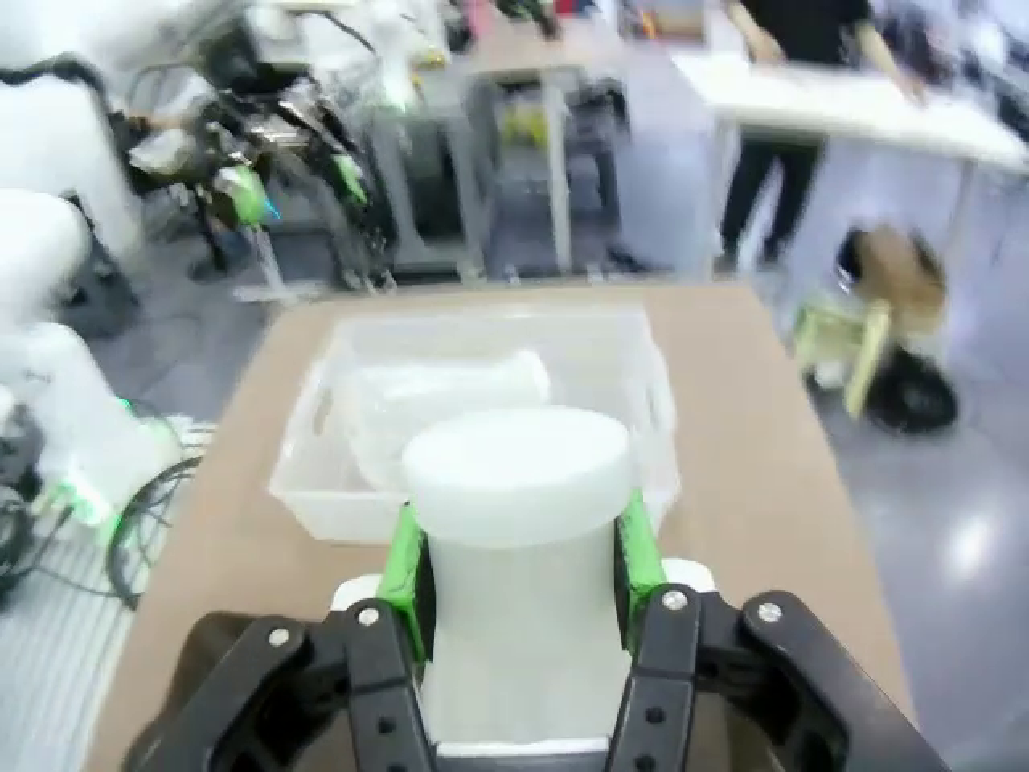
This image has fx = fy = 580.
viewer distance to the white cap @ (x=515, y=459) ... 0.12 metres
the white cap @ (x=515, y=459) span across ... 0.05 metres
